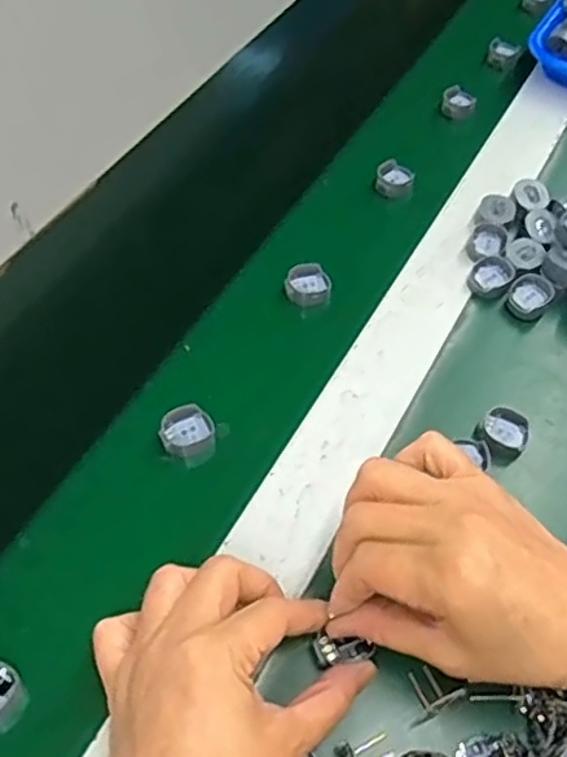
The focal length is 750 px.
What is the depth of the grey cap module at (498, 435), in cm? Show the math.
Opposite edges: (486, 413), (521, 455)
Actual size ≈ 3.2 cm
Size in the image = √((521 − 486)² + (455 − 413)²) = 55 px
Depth = focal length × actual size ÷ size in the image = 750 × 3.2 ÷ 55 = 43.6 cm
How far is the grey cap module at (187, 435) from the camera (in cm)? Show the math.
Opposite edges: (189, 403), (189, 467)
Actual size ≈ 3.7 cm
Size in the image = 467 − 403 = 64 px
Depth = focal length × actual size ÷ size in the image = 750 × 3.7 ÷ 64 = 43.4 cm
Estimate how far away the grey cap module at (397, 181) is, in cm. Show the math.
Opposite edges: (375, 178), (414, 178)
Actual size ≈ 3.0 cm
Size in the image = 414 − 375 = 39 px
Depth = focal length × actual size ÷ size in the image = 750 × 3.0 ÷ 39 = 57.7 cm
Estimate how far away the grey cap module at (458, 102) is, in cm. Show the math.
Opposite edges: (440, 102), (476, 102)
Actual size ≈ 2.9 cm
Size in the image = 476 − 440 = 36 px
Depth = focal length × actual size ÷ size in the image = 750 × 2.9 ÷ 36 = 60.4 cm
